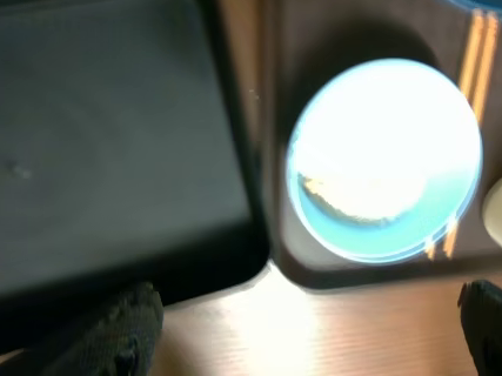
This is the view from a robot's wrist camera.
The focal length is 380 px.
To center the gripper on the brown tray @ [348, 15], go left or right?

right

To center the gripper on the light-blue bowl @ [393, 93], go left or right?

right

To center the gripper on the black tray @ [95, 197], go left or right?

left

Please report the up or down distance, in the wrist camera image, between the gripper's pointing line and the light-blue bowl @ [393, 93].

up by 0.9cm

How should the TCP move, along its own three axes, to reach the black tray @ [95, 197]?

left by 13.2cm, down by 5.0cm, forward by 13.3cm

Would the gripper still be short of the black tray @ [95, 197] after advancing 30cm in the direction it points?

no

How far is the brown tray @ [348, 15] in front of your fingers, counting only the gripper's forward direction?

19.2cm

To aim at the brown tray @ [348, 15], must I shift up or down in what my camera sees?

up

